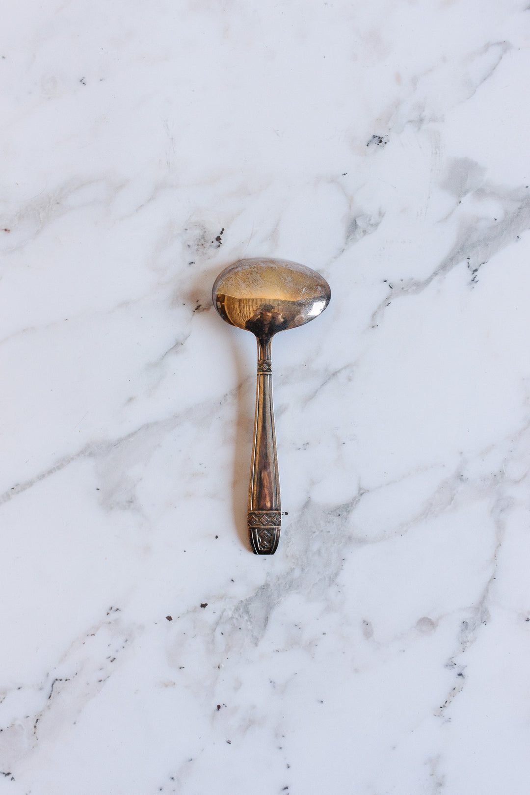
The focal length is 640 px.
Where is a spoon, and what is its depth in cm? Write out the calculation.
Location: (266, 315)
Edges: (261, 554), (271, 261)
Apparent size = √((271 − 261)² + (554 − 261)²) = 293 px
Real size ≈ 16.8 cm
Distance = focal length × real size / apparent size = 640 × 16.8 / 293 = 36.7 cm
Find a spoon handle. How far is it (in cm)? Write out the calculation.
Location: (265, 465)
Edges: (265, 554), (266, 343)
Apparent size = √((266 − 265)² + (554 − 343)²) = 211 px
Real size ≈ 12.1 cm
Distance = focal length × real size / apparent size = 640 × 12.1 / 211 = 36.7 cm
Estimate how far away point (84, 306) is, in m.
0.38
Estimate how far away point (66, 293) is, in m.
0.38
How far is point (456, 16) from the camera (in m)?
0.39
